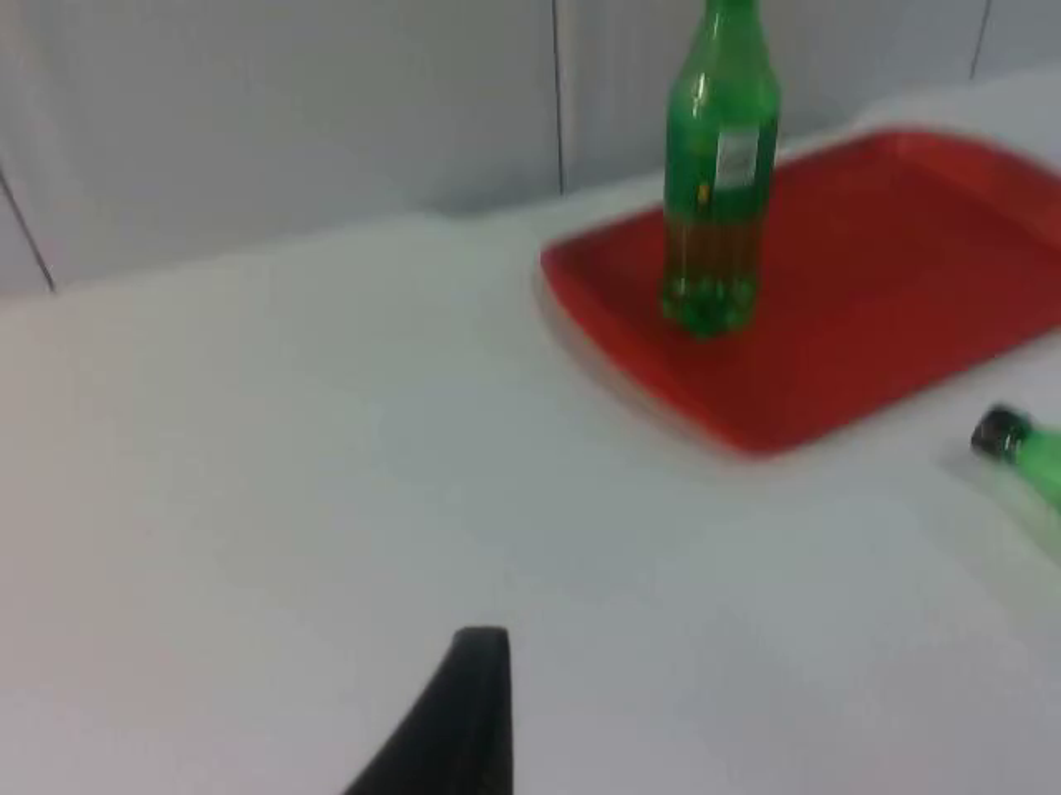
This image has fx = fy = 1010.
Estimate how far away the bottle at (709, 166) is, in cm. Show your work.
Real size ≈ 6.0 cm
Endpoints: (666, 164), (771, 170)
Size in pixels = √((771 - 666)² + (170 - 164)²) = 105 px
Depth = focal length · real size / size in pixels = 1010 · 6.0 / 105 = 57.7 cm
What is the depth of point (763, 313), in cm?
68.2
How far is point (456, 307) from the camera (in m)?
0.707
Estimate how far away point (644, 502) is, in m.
0.561
